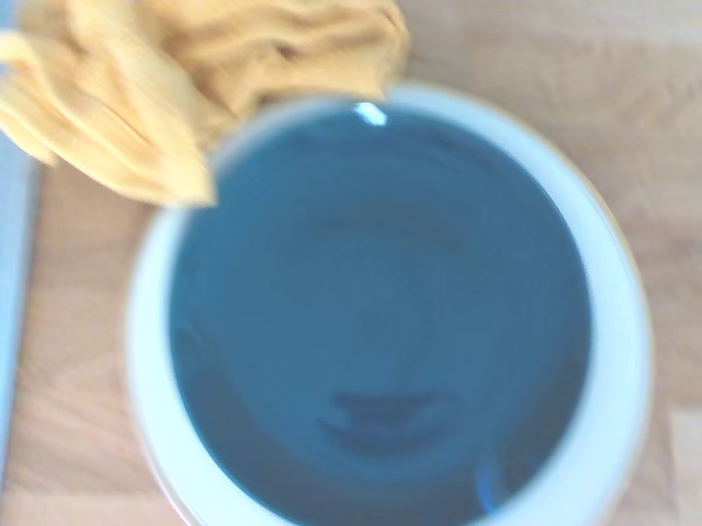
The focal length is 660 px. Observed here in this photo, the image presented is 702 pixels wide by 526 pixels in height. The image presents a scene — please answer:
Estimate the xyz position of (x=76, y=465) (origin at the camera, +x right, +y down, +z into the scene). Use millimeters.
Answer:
(-142, 99, 332)

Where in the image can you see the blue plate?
(374,317)

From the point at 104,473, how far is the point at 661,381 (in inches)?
11.11

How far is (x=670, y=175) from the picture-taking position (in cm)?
36.5

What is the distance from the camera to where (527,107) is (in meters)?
0.371

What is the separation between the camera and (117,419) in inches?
13.23

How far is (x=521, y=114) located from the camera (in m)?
0.371

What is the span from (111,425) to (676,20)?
1.263 ft

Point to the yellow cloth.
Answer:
(163, 78)

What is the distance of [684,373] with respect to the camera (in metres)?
0.334

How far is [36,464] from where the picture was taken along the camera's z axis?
0.332 m

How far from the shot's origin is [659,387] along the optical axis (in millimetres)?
331

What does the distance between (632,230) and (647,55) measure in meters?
0.106

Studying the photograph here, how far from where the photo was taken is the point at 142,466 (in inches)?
13.03

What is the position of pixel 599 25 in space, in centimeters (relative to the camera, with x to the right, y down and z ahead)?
(13.8, -13.9, 38.3)

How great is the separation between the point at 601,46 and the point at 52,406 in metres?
0.358
